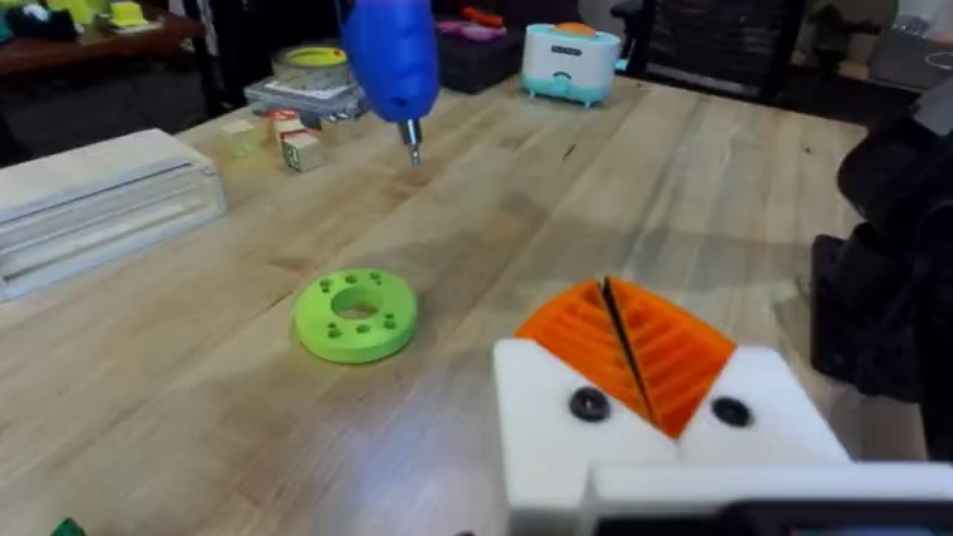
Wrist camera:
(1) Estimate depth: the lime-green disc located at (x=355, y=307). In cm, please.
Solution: 41.7cm, roughly.
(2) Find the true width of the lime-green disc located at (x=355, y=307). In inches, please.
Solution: The lime-green disc located at (x=355, y=307): about 3.4in.
